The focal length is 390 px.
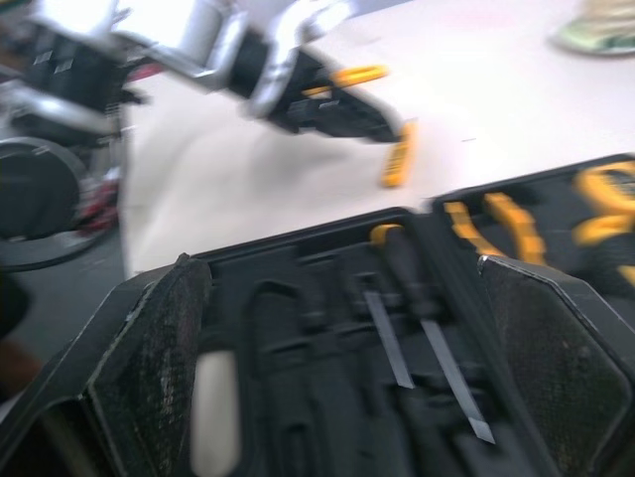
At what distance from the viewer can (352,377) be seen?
0.701 ft

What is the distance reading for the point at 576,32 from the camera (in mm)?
493

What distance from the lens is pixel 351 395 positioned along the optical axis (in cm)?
20.6

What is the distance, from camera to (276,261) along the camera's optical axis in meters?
0.28

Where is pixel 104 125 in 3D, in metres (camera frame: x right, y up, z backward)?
(-0.152, 0.081, -0.272)

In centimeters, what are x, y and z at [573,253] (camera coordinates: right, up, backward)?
(16.0, -0.9, -24.1)

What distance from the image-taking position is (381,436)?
18.9 centimetres

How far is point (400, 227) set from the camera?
28.5 cm

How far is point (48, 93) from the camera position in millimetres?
249

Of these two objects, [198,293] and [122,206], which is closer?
[198,293]

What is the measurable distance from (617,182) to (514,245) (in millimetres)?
98

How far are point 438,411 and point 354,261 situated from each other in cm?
11.2

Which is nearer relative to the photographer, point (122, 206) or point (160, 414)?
point (160, 414)

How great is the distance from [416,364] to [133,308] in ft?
0.58

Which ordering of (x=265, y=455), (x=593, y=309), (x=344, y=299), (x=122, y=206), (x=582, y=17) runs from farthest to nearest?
(x=582, y=17) → (x=122, y=206) → (x=344, y=299) → (x=265, y=455) → (x=593, y=309)

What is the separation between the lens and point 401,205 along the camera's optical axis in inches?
12.42

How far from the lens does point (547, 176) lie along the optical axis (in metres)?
0.29

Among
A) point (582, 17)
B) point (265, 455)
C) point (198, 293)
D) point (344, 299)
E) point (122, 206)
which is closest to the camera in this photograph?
point (198, 293)

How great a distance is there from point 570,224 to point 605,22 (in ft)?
1.21

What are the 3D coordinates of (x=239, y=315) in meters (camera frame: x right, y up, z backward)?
(-0.052, -0.049, -0.251)

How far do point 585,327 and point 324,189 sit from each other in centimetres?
28.8

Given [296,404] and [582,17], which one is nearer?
[296,404]

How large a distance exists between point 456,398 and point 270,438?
97 mm
